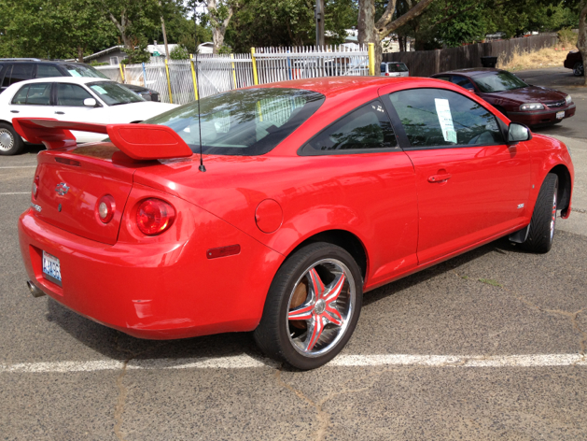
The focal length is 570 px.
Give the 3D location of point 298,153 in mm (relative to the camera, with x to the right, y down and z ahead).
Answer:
(26, -372, 3202)

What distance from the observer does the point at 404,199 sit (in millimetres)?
3586

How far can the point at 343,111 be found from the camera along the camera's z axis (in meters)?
3.46

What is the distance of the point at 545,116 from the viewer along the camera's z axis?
43.7 feet

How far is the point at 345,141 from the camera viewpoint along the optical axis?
11.3 ft

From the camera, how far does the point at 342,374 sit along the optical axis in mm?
3223

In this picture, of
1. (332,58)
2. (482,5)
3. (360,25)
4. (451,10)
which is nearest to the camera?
(332,58)

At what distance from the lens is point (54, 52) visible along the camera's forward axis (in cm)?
4998

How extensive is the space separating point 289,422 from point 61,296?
137 centimetres

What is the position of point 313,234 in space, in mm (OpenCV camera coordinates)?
(105, 72, 3064)

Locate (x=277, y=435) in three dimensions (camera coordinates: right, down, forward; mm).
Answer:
(-74, 1007, 2684)

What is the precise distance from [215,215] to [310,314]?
87cm

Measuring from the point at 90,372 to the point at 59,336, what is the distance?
1.93ft

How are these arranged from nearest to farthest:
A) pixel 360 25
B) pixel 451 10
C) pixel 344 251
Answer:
pixel 344 251
pixel 360 25
pixel 451 10

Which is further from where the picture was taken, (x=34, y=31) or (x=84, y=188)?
(x=34, y=31)

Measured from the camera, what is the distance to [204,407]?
9.51 ft

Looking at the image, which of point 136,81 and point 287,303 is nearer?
point 287,303

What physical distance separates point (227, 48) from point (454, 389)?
26717 millimetres

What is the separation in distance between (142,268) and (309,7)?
39.1 m

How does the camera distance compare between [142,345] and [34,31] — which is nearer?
[142,345]

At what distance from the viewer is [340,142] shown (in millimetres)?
3414

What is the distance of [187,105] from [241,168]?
5.26 feet

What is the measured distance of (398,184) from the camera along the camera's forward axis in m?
3.55
